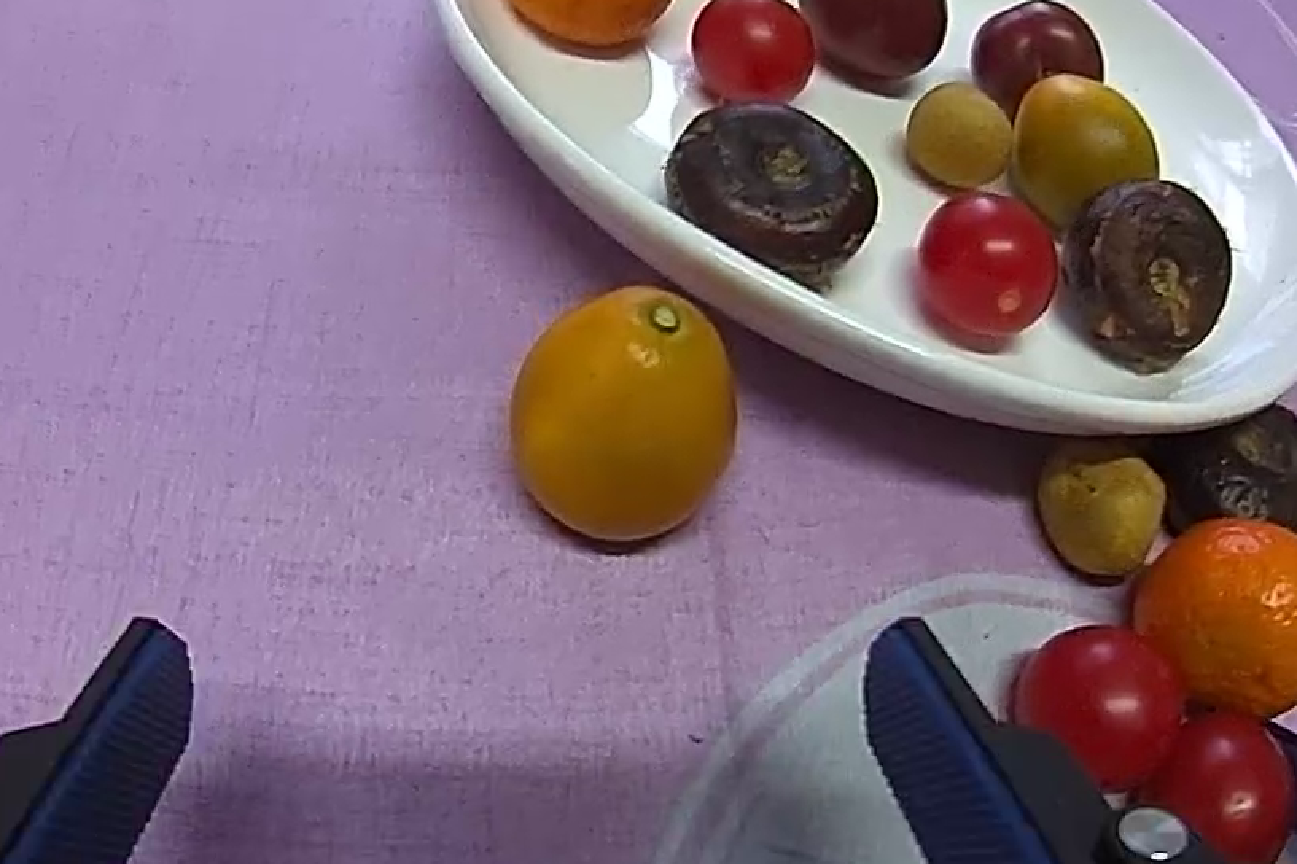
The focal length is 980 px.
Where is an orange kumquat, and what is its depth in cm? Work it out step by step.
Location: (624, 414)
Edge pixels: (623, 287), (623, 544)
Apparent span = 544 − 287 = 257 px
Physical span ≈ 4.1 cm
Distance = focal length × physical span ÷ apparent span = 980 × 4.1 ÷ 257 = 15.6 cm
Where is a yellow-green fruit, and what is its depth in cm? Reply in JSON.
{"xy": [1102, 505], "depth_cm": 16.0}
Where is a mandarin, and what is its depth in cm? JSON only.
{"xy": [1237, 616], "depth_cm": 13.3}
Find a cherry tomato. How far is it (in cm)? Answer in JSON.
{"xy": [1221, 788], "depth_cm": 12.1}
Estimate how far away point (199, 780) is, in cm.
13.2
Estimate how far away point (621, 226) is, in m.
0.17
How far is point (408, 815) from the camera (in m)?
0.13
